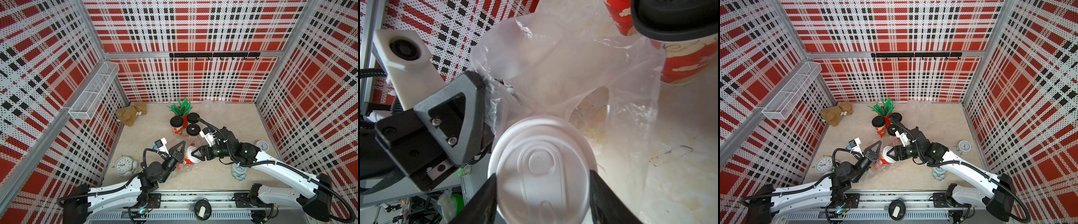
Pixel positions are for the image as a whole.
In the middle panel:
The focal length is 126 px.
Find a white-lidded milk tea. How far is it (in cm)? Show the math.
Location: (542, 174)
Opposite edges: (489, 170), (589, 170)
Size in pixels = 589 - 489 = 100 px
Actual size ≈ 7.5 cm
Depth = focal length × actual size / size in pixels = 126 × 7.5 / 100 = 9.4 cm
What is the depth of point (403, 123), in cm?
10.6
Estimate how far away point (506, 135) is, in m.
0.099
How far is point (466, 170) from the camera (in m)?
0.710
